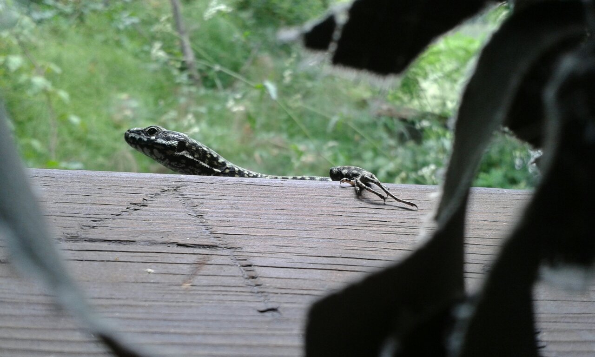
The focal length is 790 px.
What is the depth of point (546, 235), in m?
0.066
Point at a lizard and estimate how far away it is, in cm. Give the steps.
Pixel: (216, 165)
Edge pixels: (126, 142), (416, 206)
Size in the image = sqrt((416 - 126)^2 + (206 - 142)^2) = 297 px
Real size ≈ 7.2 cm
Distance = focal length * real size / size in the image = 790 * 7.2 / 297 = 19.2 cm
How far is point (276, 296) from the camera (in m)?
0.089
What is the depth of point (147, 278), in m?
0.091
